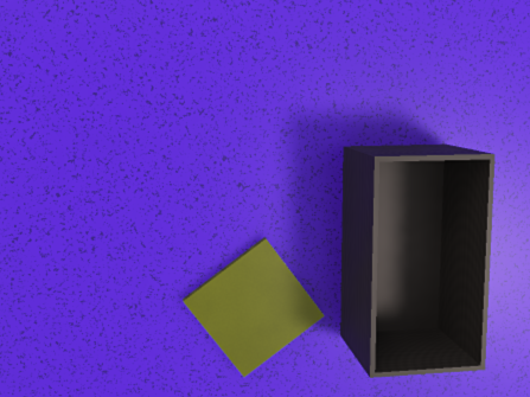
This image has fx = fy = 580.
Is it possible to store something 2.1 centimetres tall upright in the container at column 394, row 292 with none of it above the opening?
yes
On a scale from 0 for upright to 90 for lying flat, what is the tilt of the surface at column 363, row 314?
0 deg
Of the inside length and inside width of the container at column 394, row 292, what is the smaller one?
5.2 centimetres
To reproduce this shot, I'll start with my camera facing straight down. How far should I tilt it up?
15 deg
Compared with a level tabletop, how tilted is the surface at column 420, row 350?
90 deg
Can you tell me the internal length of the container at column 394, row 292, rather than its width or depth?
9.9 centimetres
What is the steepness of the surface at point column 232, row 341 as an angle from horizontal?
0 deg
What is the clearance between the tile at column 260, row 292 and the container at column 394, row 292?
1.0 centimetres
